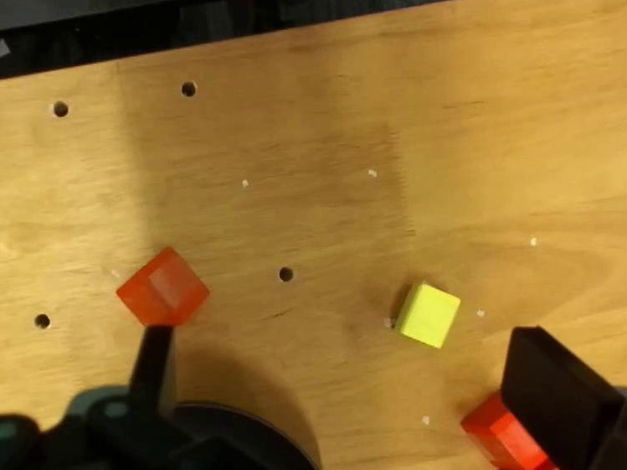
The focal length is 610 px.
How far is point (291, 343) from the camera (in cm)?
40.3
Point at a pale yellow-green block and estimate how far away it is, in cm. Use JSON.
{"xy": [429, 312], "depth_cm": 38.1}
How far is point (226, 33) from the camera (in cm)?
40.5
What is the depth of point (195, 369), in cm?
40.0
